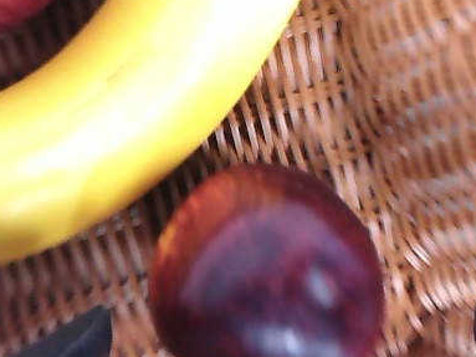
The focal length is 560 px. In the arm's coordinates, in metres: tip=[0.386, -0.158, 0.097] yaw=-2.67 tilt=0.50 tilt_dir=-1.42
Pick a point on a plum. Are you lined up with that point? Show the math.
Plum: at (267, 287)
Where the gripper would land: (299, 318)
Offset right in the image ≈ -0.008 m
Offset up in the image ≈ 0.007 m
Image right, in the arm's axes = (cos(yaw), sin(yaw)) = (cos(-2.67), sin(-2.67)) = (-0.891, -0.454)
Image up, in the arm's axes = (-sin(yaw), cos(yaw)) = (0.454, -0.891)
Move = offset right · image right + offset up · image up = -0.008 · (-0.891, -0.454) + 0.007 · (0.454, -0.891) = (0.010, -0.003) m
New position = tip + move = (0.386, -0.158) + (0.010, -0.003) = (0.396, -0.161) m
Length of the move = √(0.010² + (-0.003)²) = 0.010 m
Lined up (within 0.02 m)? 0.010 < 0.02, so yes
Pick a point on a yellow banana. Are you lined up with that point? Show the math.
Yellow banana: at (124, 95)
Where the gripper would land: (299, 318)
Offset right in the image ≈ -0.041 m
Offset up in the image ≈ 0.052 m
Image right, in the arm's axes = (cos(yaw), sin(yaw)) = (cos(-2.67), sin(-2.67)) = (-0.891, -0.454)
Image up, in the arm's axes = (-sin(yaw), cos(yaw)) = (0.454, -0.891)
Move = offset right · image right + offset up · image up = -0.041 · (-0.891, -0.454) + 0.052 · (0.454, -0.891) = (0.060, -0.028) m
New position = tip + move = (0.386, -0.158) + (0.060, -0.028) = (0.446, -0.186) m
Length of the move = √(0.060² + (-0.028)²) = 0.066 m
Lined up (within 0.02 m)? 0.066 ≥ 0.02, so no
